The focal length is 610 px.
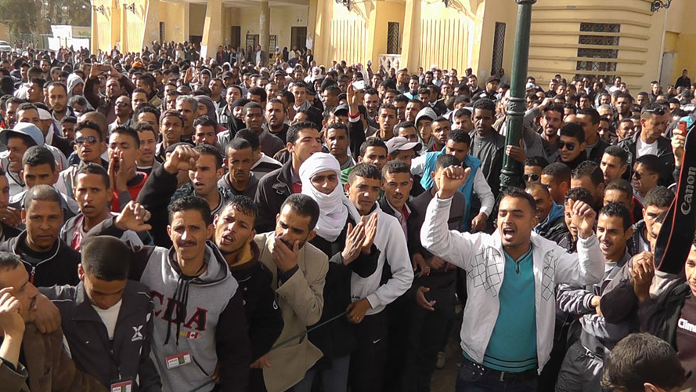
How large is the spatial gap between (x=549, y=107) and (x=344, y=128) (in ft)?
8.65

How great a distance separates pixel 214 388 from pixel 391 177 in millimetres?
1899

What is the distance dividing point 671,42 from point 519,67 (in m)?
19.3

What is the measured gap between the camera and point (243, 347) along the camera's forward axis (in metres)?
3.11

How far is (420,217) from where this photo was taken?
179 inches

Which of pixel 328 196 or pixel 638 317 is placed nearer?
pixel 638 317

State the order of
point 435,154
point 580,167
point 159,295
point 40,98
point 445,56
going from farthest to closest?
point 445,56, point 40,98, point 435,154, point 580,167, point 159,295

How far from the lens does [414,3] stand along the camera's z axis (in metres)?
20.2

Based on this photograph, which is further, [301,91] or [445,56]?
[445,56]

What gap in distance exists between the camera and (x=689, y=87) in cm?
1740

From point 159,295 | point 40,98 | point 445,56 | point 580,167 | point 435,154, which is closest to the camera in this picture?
point 159,295

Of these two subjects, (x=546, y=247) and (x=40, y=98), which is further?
(x=40, y=98)

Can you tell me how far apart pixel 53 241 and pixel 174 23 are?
1229 inches

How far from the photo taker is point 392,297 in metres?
3.83

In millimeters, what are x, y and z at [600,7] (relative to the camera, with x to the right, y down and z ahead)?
(7190, -5353, 17291)

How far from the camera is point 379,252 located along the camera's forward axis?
3.75 m

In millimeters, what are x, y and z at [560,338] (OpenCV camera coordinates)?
(1346, 901, 3842)

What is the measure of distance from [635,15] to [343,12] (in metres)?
10.2

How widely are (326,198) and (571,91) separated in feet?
35.6

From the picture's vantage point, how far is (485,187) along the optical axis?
545cm

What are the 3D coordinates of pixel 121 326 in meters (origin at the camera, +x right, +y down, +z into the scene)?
(-1.03, 0.59, 2.82)

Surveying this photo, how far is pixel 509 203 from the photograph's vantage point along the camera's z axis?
137 inches

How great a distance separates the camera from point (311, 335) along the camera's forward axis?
3657 mm
